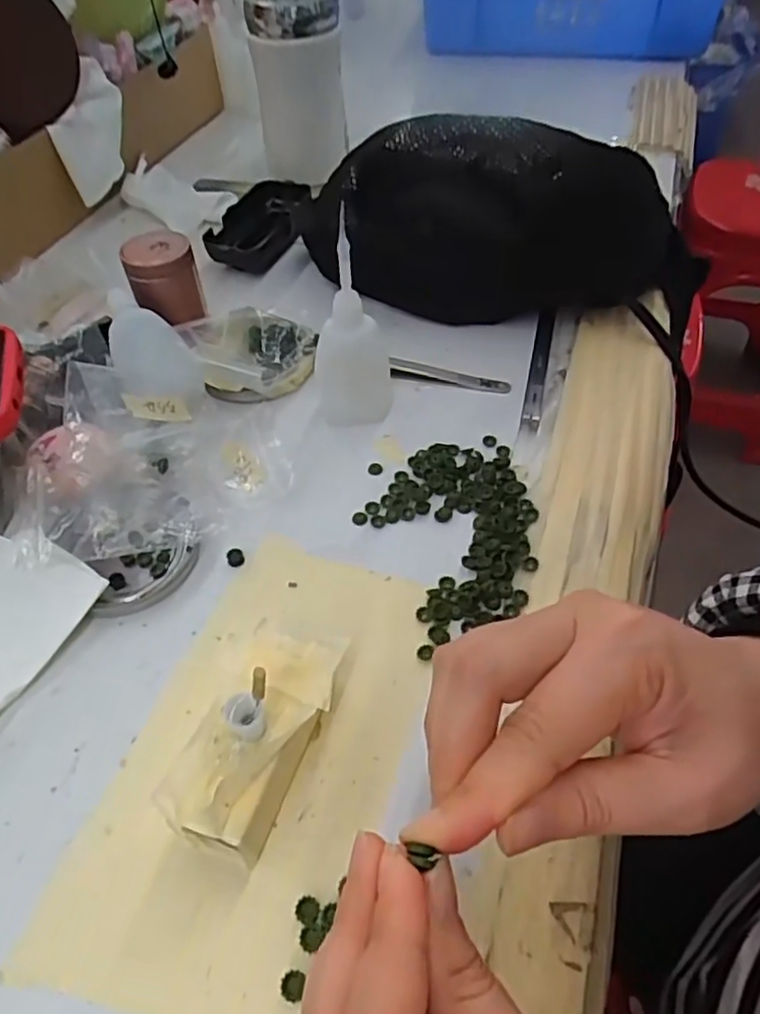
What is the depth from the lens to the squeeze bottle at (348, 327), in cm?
37.0
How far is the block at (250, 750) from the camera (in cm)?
25.9
